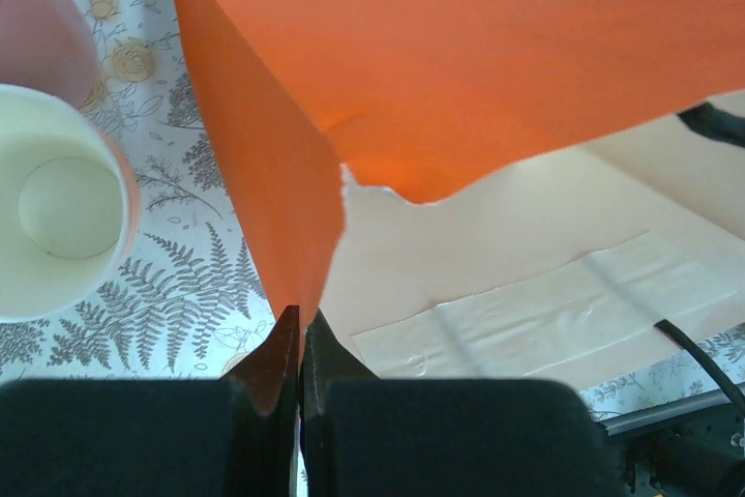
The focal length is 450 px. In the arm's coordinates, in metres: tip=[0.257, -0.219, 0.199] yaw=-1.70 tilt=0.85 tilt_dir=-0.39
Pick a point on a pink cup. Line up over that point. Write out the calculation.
Pink cup: at (15, 41)
Spot straight below the gripper: (238, 263)
Gap right in the image ≈ -0.109 m
Gap up in the image ≈ 0.106 m
Image right, in the arm's axes = (cos(yaw), sin(yaw)) = (cos(-1.70), sin(-1.70)) = (-0.129, -0.992)
Image up, in the arm's axes = (-sin(yaw), cos(yaw)) = (0.992, -0.129)
Move = gap right × image right + gap up × image up = -0.109 × (-0.129, -0.992) + 0.106 × (0.992, -0.129) = (0.119, 0.094) m
Target = tip + move = (0.257, -0.219) + (0.119, 0.094) = (0.376, -0.125) m
Distance to move = √(0.119² + 0.094²) = 0.152 m
Lined up to begin with (within 0.02 m)? 0.152 ≥ 0.02, so no
